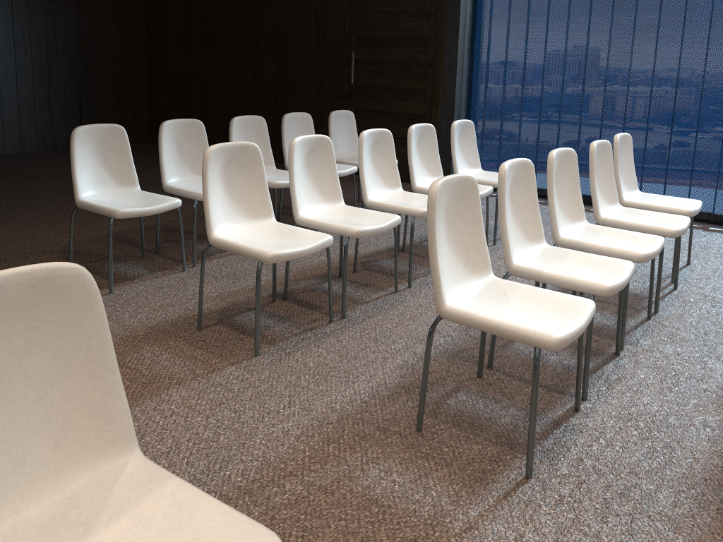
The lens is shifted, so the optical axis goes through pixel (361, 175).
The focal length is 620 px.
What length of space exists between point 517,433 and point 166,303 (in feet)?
6.46

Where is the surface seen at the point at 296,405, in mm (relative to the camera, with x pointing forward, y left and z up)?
(2378, 248, -884)

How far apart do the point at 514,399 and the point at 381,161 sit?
1.98 m

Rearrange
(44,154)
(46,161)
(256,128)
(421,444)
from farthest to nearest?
(44,154), (46,161), (256,128), (421,444)

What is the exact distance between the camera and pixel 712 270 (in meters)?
4.22

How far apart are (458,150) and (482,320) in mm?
3020

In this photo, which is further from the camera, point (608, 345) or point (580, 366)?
point (608, 345)

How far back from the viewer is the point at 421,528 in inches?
69.4

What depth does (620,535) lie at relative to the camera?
5.77 feet

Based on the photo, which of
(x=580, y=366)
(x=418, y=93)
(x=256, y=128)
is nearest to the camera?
(x=580, y=366)

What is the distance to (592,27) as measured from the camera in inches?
232

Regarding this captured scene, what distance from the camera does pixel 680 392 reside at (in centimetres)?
257

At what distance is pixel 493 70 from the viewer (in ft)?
21.5

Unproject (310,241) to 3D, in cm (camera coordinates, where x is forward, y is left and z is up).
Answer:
(294, 24, -32)

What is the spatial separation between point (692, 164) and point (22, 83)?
8043 millimetres

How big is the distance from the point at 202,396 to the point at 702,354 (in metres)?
2.29

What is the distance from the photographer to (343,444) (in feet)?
7.03

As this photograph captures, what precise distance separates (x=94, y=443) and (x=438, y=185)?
4.42 feet

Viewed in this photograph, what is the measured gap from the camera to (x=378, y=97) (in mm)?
7248

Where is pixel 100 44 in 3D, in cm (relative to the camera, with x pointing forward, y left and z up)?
(907, 382, 193)

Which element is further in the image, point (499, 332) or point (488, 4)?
point (488, 4)

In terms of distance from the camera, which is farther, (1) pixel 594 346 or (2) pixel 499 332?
(1) pixel 594 346

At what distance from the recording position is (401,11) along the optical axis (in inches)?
273
